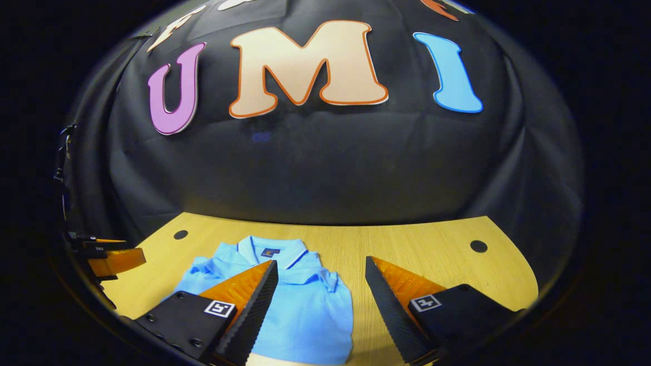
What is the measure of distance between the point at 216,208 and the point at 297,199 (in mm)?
267

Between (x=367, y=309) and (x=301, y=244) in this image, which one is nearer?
(x=367, y=309)

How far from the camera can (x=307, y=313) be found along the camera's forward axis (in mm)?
196

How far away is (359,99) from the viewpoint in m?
0.340

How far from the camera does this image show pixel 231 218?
476 mm

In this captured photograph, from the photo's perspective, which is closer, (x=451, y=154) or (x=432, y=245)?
(x=432, y=245)

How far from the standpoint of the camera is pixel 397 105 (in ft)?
1.108

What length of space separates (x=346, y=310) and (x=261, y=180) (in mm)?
359

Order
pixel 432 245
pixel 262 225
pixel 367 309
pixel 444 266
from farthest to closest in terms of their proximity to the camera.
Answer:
1. pixel 262 225
2. pixel 432 245
3. pixel 444 266
4. pixel 367 309

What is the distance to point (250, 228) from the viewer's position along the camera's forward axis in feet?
1.437

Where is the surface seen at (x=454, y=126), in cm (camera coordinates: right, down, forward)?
(32.3, -16.1, 33.8)

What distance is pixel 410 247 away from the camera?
0.329 metres

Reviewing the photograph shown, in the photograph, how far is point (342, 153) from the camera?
379mm

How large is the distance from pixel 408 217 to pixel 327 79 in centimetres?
42.8

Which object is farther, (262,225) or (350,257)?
(262,225)

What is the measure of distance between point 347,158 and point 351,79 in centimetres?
20.4

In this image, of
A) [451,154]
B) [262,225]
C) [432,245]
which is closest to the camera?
[432,245]

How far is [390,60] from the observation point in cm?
29.9

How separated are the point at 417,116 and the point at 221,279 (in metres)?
0.580

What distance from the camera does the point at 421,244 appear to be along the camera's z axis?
1.085 feet

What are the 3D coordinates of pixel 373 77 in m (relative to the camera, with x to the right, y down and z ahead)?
(0.108, -0.264, 0.319)

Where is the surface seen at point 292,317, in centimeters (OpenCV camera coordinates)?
(-4.8, 22.6, 18.8)

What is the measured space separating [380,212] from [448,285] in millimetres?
263
